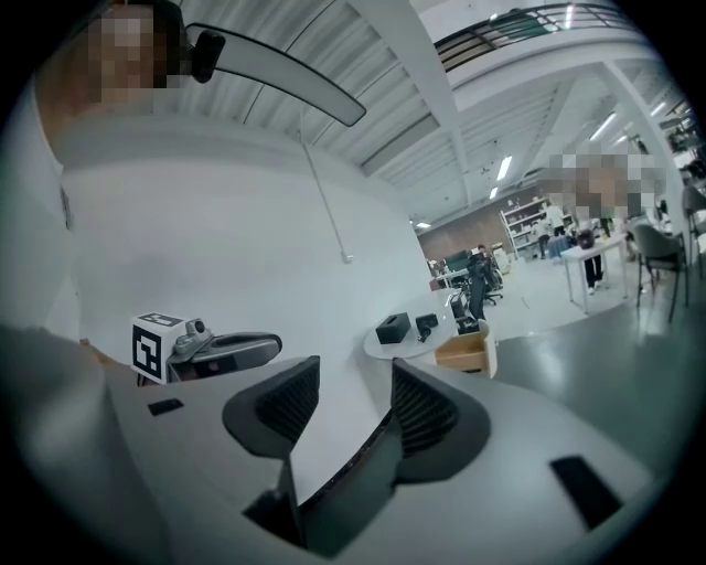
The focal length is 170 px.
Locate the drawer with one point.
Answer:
[467,351]

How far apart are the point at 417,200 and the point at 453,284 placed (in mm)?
2618

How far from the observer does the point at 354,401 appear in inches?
35.69

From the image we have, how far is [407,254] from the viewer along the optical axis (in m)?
2.18

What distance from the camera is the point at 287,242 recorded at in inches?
35.99

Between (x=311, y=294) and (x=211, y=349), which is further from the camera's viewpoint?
(x=311, y=294)

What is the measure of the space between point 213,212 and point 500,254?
6.85 meters

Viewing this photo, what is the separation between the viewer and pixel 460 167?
2.50m

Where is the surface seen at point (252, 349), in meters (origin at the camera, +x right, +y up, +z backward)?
(-0.125, -0.083, -0.173)

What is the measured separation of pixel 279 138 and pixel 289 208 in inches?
30.36

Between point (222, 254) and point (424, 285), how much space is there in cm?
231.9

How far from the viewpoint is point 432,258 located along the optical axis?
20.202ft

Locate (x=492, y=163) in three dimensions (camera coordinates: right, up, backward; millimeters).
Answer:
(3074, 2616, -2635)

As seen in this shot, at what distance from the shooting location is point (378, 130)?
1454 millimetres

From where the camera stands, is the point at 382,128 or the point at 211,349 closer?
the point at 211,349

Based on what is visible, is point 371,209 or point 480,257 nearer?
point 371,209

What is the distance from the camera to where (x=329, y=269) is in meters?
1.09

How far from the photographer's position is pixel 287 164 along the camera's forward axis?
3.530 ft
